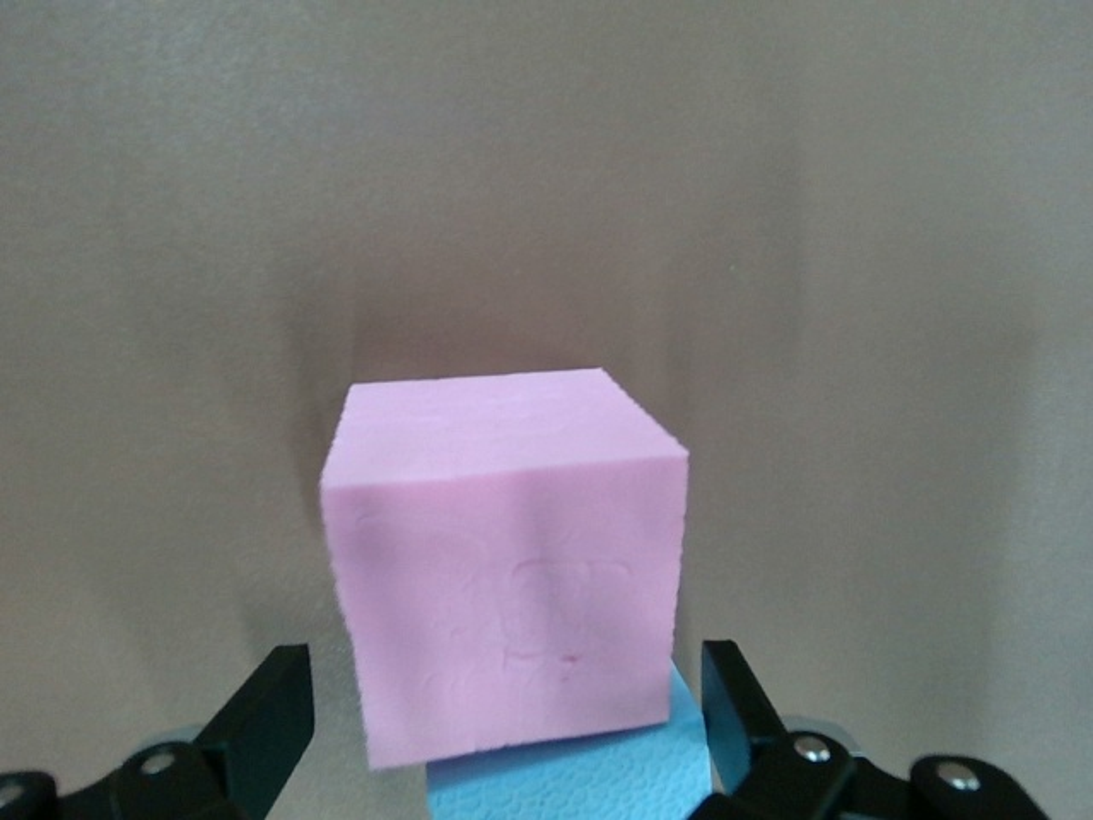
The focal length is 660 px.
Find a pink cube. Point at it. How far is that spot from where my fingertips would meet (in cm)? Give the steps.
Where the fingertips would meet: pixel (507, 653), depth ~ 16.4 cm
Pink cube: pixel (502, 511), depth ~ 10.8 cm
Forward = object depth - fingertip depth = 10.8 - 16.4 = -5.6 cm
Right of the fingertips ~ 0.3 cm
Down from the fingertips ~ -4.4 cm
Straight-line distance = sqrt(forward**2 + right**2 + down**2) = sqrt((-5.6)**2 + 0.3**2 + (-4.4)**2) = 7.1 cm
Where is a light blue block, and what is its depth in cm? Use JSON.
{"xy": [639, 773], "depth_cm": 13.5}
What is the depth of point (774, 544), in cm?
19.9
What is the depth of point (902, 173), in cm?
16.9
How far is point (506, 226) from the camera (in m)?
0.155
